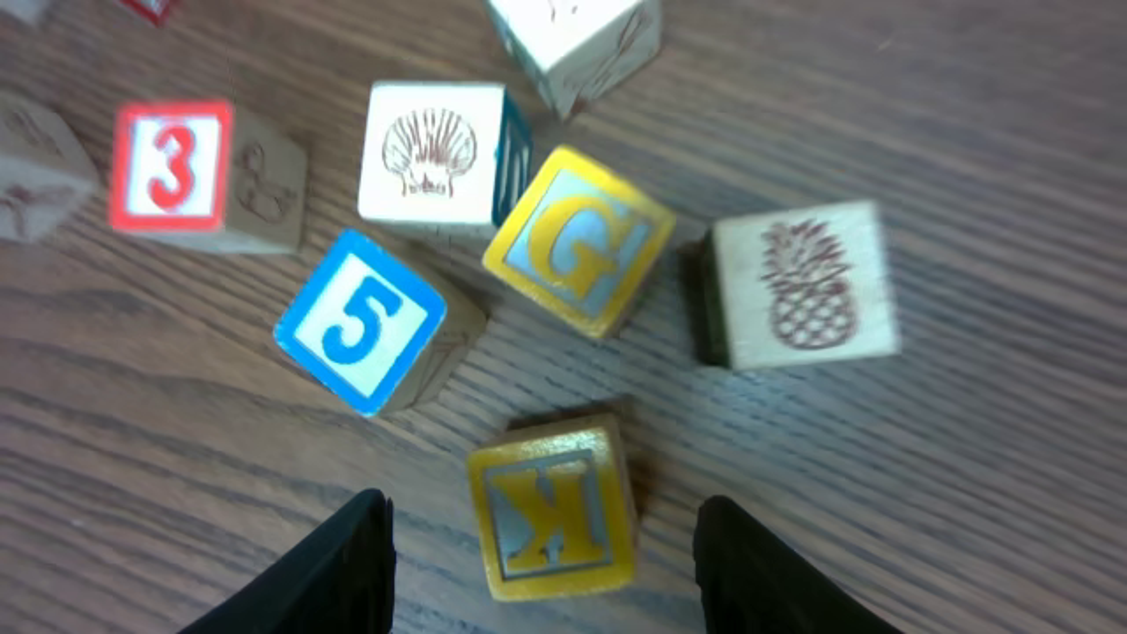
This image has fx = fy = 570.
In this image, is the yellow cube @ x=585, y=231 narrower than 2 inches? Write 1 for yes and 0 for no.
1

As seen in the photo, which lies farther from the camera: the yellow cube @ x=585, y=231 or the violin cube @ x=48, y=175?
The violin cube is the more distant one.

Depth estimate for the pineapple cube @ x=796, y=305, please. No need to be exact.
4 inches from the camera.

